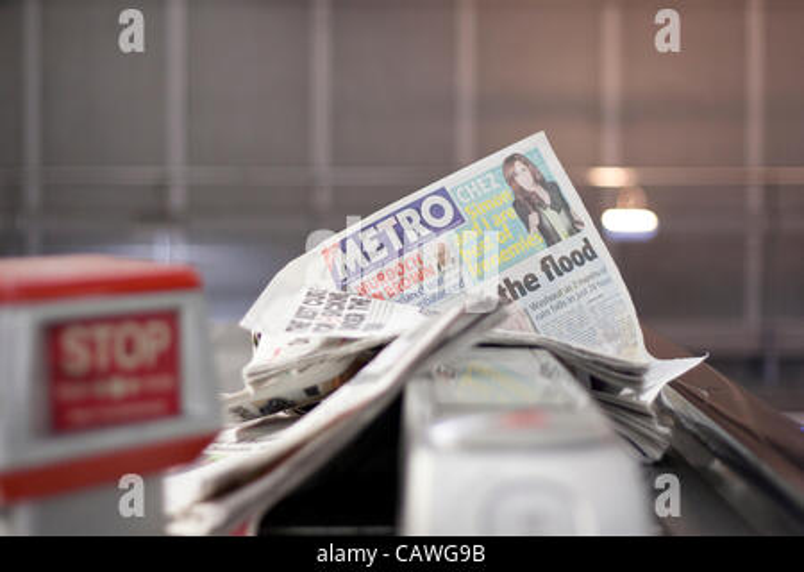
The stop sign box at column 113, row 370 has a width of 9 centimetres.
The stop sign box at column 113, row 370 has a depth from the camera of 90 centimetres.
